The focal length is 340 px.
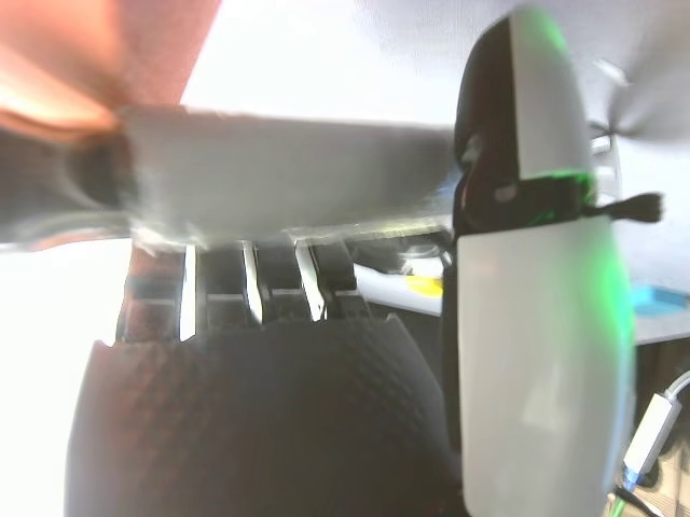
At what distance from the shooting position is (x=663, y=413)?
1.185 ft

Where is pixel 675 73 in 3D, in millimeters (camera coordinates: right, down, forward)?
(130, -77, 128)

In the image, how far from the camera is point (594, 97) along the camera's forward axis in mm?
147

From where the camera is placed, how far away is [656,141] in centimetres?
16.1

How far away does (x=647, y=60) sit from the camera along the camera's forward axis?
12.6 cm

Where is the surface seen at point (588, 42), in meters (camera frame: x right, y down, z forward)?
(0.092, -0.087, 0.126)

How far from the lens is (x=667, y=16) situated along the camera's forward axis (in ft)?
0.36

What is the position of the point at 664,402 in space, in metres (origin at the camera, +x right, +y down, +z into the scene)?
(0.351, 0.149, 0.361)

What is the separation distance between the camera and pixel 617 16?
0.12 m

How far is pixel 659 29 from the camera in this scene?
0.12 metres

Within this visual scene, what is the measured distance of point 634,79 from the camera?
13.4 centimetres

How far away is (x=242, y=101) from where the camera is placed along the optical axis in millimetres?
206
